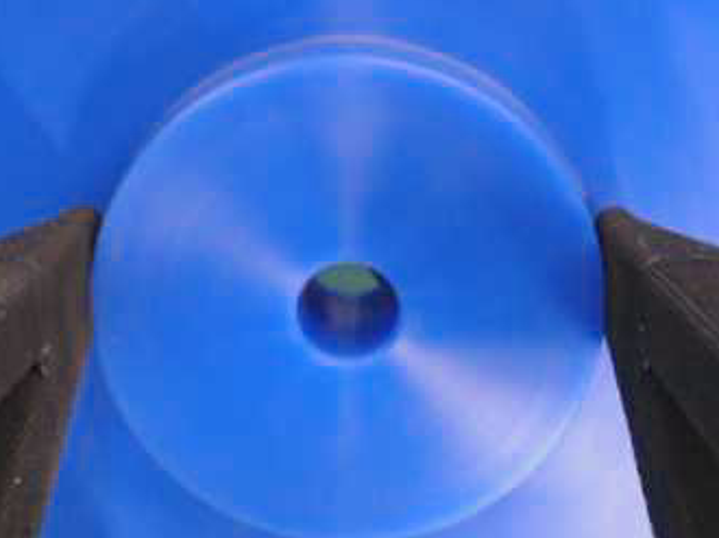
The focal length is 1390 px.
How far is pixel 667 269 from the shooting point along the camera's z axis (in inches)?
5.37

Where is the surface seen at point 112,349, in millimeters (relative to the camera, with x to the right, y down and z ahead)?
(-30, 10, 168)

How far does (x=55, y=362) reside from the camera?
14.6 centimetres

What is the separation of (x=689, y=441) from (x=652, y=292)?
0.050 ft

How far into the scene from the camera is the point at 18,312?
131 mm

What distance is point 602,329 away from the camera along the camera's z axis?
165mm

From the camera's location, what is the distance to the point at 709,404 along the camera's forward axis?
12.3 centimetres

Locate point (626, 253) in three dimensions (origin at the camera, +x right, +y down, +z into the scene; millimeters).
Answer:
(28, -2, 146)

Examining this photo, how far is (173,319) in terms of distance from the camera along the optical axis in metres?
0.17

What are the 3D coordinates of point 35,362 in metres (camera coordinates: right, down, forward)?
(-0.032, 0.009, 0.139)

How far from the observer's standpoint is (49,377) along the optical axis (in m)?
0.14

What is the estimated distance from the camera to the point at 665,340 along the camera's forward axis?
13.5cm

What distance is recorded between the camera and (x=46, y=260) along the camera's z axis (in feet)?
0.46
